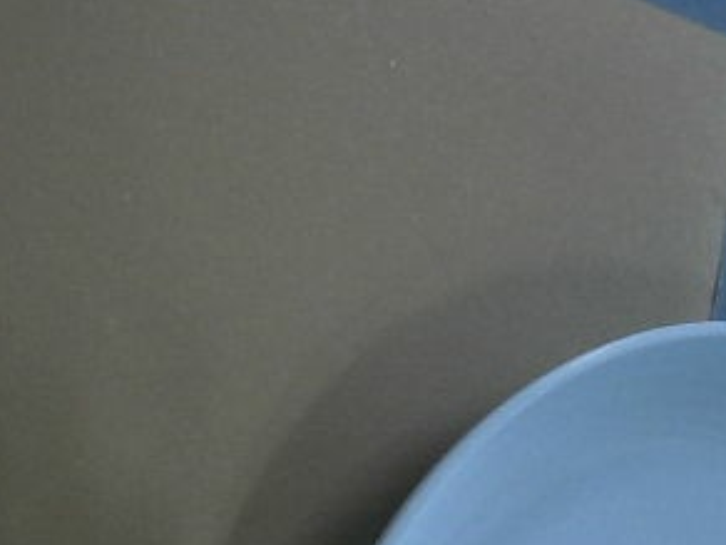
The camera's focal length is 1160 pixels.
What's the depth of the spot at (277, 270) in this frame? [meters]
Maybe 0.228 m.
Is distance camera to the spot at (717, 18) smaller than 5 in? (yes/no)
no
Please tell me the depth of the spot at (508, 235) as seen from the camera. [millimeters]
252 mm, roughly.
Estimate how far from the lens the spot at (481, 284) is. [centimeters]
The spot at (481, 284) sits about 24.8 cm away.
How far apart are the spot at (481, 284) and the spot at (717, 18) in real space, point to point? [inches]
Best guess: 3.7 in.
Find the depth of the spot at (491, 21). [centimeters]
25.5 cm.
